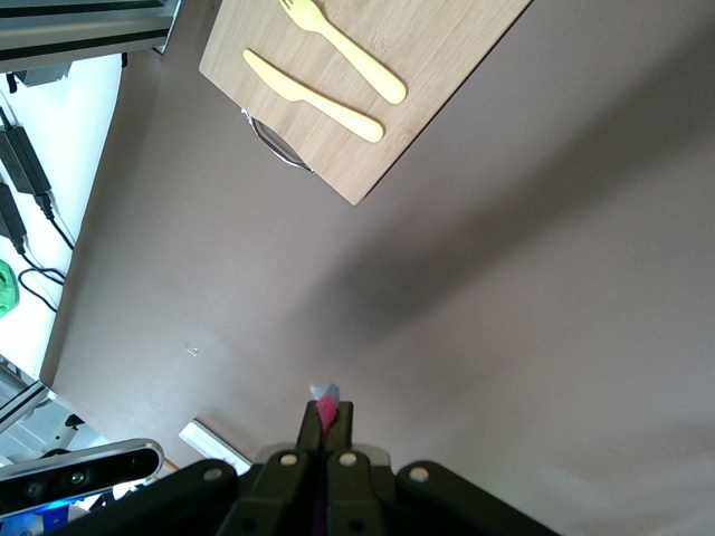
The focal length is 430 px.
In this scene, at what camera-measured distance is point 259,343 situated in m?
0.738

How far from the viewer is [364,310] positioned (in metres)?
0.612

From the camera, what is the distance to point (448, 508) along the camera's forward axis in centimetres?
9.7

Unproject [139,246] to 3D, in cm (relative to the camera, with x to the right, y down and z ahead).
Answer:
(-36.8, -3.9, 71.6)

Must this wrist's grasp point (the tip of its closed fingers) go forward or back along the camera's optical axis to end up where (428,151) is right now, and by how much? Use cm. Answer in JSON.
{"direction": "forward", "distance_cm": 29.4}

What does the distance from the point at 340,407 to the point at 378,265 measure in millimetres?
413

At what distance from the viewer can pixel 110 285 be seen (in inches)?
31.95

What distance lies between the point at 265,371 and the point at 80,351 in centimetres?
53.3

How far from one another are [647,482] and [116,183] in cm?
88.5

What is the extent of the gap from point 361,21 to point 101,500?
452 mm

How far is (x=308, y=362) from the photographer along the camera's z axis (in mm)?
719

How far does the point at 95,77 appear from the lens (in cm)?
56.2

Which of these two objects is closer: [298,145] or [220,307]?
[298,145]

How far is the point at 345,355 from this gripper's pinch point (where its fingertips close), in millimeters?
520

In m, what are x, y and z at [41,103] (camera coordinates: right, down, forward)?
(-0.461, -0.242, 0.620)

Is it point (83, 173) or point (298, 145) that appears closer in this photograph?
point (298, 145)

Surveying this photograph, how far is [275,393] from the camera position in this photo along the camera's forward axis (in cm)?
80.4

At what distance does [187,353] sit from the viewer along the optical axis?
83.8cm

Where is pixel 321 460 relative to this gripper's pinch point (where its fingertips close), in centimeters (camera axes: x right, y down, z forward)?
(-0.1, -0.3, -3.6)

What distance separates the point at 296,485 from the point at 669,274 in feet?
1.543

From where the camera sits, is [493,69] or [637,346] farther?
[637,346]

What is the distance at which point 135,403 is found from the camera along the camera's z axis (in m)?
1.049

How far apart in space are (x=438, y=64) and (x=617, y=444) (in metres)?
0.540

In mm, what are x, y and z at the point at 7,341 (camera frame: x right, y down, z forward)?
(-926, 187, 1123)

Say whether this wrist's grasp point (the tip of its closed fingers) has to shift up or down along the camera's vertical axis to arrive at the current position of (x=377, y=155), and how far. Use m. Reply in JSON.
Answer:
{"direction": "up", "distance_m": 0.184}

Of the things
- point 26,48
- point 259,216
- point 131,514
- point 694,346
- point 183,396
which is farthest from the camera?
point 183,396

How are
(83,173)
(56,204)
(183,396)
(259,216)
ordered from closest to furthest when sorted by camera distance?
(259,216), (83,173), (56,204), (183,396)
